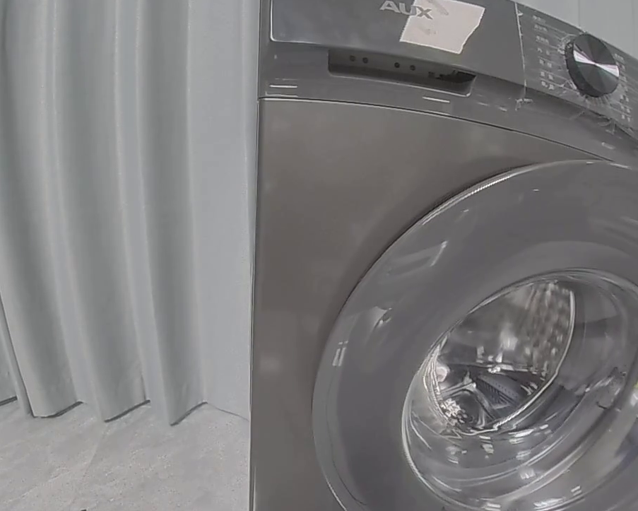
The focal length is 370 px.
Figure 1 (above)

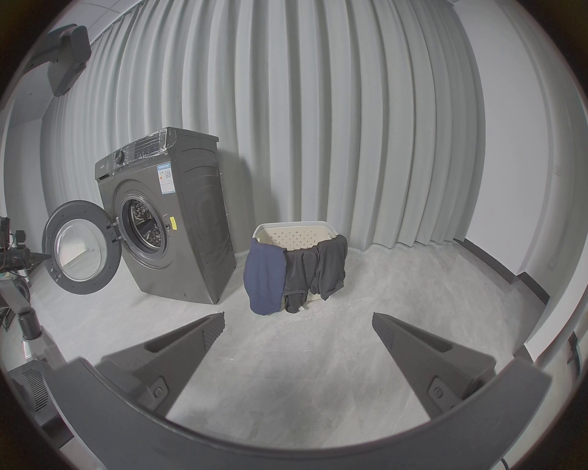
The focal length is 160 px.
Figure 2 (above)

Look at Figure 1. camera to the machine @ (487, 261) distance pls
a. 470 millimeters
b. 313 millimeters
b
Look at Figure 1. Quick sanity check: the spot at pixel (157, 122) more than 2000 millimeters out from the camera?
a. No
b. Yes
a
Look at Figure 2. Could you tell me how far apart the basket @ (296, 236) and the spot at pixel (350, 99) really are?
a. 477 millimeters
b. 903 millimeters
b
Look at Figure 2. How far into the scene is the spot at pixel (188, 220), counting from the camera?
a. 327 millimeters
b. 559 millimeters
b
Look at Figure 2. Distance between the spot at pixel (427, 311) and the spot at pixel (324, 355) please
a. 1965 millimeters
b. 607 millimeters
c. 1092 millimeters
b
